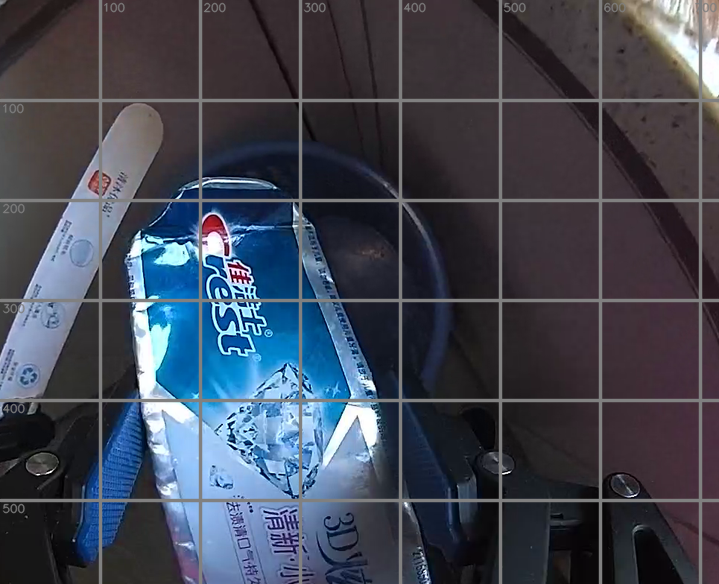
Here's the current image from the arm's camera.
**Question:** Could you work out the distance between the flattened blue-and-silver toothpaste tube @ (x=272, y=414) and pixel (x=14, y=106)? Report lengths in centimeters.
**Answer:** roughly 23.2 cm

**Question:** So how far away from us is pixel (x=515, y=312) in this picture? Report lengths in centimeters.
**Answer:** roughly 35.8 cm

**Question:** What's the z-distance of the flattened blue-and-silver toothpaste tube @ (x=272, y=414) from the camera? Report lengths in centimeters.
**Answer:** roughly 10.1 cm

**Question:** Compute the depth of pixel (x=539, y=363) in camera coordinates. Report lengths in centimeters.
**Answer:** roughly 36.5 cm

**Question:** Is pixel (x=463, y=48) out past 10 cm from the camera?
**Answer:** yes

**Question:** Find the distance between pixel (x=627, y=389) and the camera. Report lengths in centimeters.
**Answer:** roughly 22.2 cm

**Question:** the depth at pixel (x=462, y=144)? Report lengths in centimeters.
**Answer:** roughly 26.0 cm

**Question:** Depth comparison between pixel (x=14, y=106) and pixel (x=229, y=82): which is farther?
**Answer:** pixel (x=229, y=82)

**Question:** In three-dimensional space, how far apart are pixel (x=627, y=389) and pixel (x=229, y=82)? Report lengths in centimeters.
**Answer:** roughly 32.7 cm

